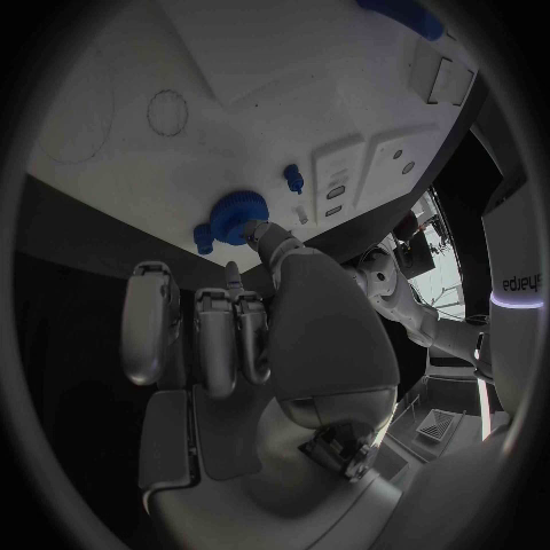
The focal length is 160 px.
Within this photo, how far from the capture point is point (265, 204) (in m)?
0.145

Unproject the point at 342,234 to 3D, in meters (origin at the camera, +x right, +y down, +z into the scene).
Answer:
(0.160, -0.072, 0.323)

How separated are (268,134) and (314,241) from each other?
0.759 ft

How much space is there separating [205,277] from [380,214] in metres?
0.394

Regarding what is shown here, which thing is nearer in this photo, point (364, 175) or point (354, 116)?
point (354, 116)

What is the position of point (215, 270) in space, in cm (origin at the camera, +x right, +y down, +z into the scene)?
(-9.8, -0.4, 26.1)

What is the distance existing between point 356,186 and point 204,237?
19.0 cm

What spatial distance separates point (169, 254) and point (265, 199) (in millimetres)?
129

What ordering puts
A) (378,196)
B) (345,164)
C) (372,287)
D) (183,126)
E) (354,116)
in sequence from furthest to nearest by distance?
1. (372,287)
2. (378,196)
3. (345,164)
4. (354,116)
5. (183,126)

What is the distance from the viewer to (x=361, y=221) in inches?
11.57

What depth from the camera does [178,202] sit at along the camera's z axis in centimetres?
10.9

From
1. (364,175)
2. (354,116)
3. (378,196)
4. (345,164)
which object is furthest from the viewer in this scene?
(378,196)

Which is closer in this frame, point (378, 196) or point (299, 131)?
point (299, 131)

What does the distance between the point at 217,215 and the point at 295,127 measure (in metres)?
0.086

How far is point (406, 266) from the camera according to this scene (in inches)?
54.12

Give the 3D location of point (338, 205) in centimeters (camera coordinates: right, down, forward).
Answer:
(9.0, -7.3, 18.7)

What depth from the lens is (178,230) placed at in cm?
13.6

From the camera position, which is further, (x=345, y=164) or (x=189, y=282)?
(x=189, y=282)

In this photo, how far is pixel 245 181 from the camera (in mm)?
121

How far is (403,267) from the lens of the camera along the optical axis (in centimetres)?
140.6

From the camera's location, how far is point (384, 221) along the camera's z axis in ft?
1.136

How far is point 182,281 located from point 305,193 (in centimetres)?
22.9

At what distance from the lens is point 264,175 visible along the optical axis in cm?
12.2
